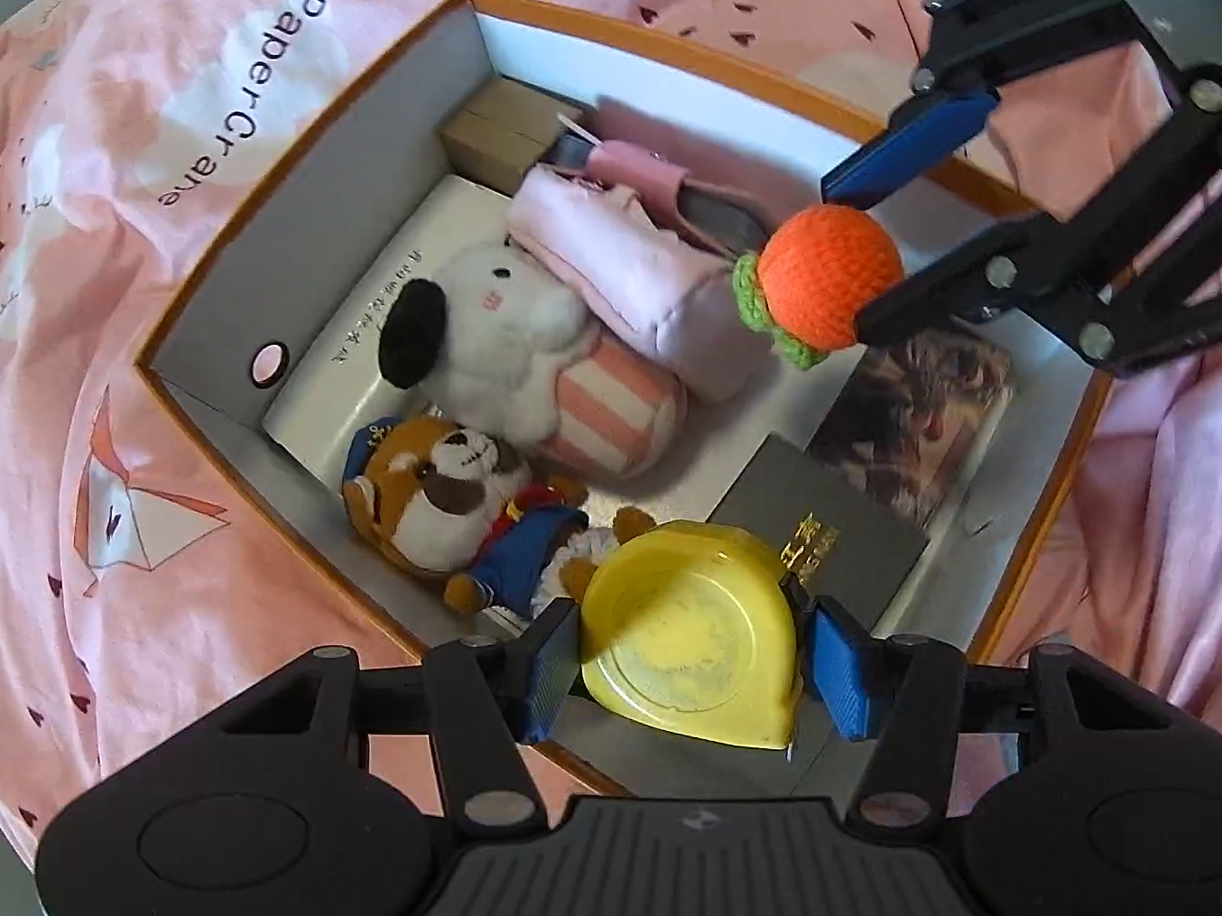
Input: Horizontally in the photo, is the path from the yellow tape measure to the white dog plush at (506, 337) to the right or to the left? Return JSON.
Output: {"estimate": "left"}
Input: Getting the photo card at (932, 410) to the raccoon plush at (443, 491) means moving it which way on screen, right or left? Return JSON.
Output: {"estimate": "left"}
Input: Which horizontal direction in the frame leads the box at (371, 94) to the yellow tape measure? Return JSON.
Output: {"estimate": "right"}
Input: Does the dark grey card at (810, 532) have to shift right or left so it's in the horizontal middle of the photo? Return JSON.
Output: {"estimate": "left"}
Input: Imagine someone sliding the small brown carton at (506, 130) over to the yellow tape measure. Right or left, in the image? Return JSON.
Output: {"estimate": "right"}
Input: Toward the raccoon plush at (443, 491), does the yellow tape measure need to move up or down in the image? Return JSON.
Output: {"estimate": "up"}
